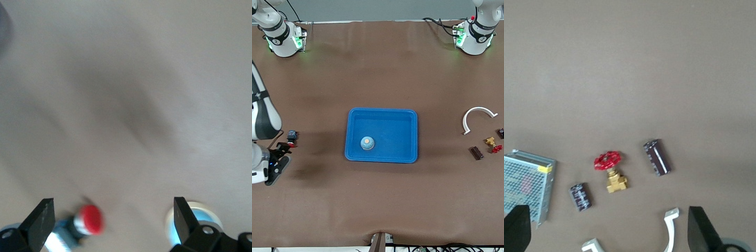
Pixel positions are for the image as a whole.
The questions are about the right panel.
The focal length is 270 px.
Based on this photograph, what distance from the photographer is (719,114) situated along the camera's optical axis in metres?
0.476

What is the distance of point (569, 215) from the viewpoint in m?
0.541

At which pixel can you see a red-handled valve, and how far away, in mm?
(609, 169), 489 mm

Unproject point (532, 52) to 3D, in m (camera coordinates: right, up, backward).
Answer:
(-0.192, 0.146, -0.522)

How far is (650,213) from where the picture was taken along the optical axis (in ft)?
1.684

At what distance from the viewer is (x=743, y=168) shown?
1.568 feet

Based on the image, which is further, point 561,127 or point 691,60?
point 561,127

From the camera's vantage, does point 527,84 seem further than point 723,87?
Yes

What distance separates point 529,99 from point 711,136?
0.356 m

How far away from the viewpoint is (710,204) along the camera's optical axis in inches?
19.42

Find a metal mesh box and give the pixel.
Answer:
[523, 184]

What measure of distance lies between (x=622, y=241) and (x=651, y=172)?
15.2cm

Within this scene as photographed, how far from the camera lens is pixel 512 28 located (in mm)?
524

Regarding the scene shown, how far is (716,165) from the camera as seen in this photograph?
0.485 m

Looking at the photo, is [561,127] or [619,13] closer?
[619,13]

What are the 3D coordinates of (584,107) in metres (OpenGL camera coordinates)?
(-0.087, 0.036, -0.515)

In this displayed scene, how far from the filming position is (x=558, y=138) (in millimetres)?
530

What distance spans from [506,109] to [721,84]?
422 mm

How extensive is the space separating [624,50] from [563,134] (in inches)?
7.92
